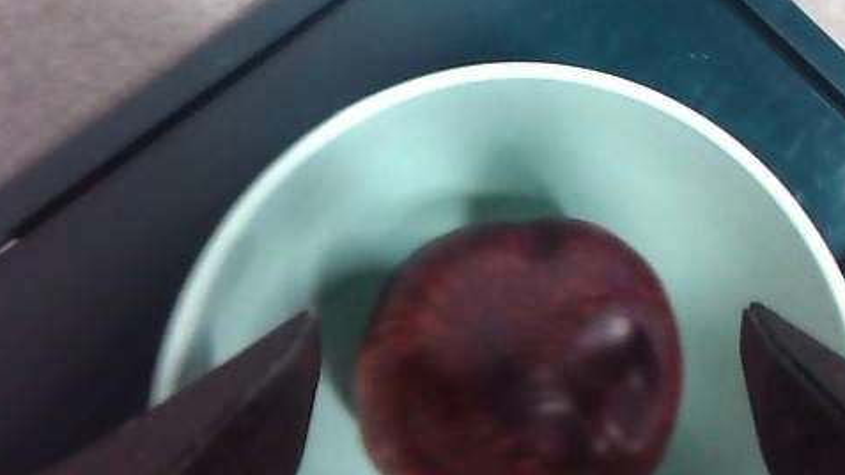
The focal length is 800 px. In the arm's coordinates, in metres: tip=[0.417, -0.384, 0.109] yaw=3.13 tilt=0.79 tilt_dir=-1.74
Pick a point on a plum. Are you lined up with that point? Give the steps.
Plum: at (523, 376)
Where the gripper would land if it went straight down: (528, 344)
Gap right in the image ≈ -0.001 m
Gap up in the image ≈ -0.005 m
Image right, in the arm's axes = (cos(yaw), sin(yaw)) = (cos(3.13), sin(3.13)) = (-1.000, 0.012)
Image up, in the arm's axes = (-sin(yaw), cos(yaw)) = (-0.012, -1.000)
Move = gap right × image right + gap up × image up = -0.001 × (-1.000, 0.012) + (-0.005) × (-0.012, -1.000) = (0.001, 0.005) m
Target = tip + move = (0.417, -0.384) + (0.001, 0.005) = (0.418, -0.379) m
Length of the move = √(0.001² + 0.005²) = 0.005 m
Lined up (within 0.02 m)? 0.005 < 0.02, so yes
